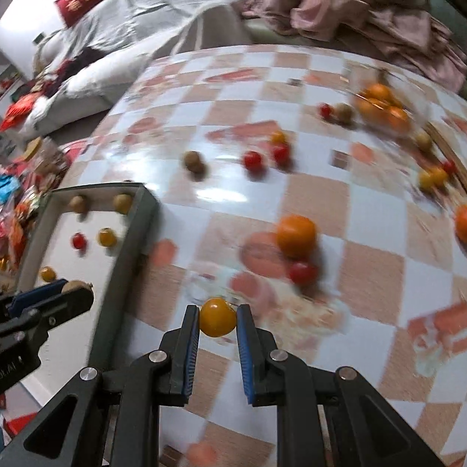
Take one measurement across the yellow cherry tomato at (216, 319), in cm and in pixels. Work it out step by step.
Actual span ≈ 2.0 cm
Opposite edges: (202, 305), (229, 332)
Apparent span = √((229 - 202)² + (332 - 305)²) = 38 px
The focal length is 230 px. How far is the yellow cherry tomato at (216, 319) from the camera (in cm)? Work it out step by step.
Distance from the camera = focal length × actual span / apparent span = 230 × 2.0 / 38 = 12.1 cm
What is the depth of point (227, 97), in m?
0.290
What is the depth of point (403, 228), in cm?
16.6
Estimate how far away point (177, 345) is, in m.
0.086
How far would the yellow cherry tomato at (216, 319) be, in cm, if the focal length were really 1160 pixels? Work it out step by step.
Distance from the camera = focal length × actual span / apparent span = 1160 × 2.0 / 38 = 61.1 cm
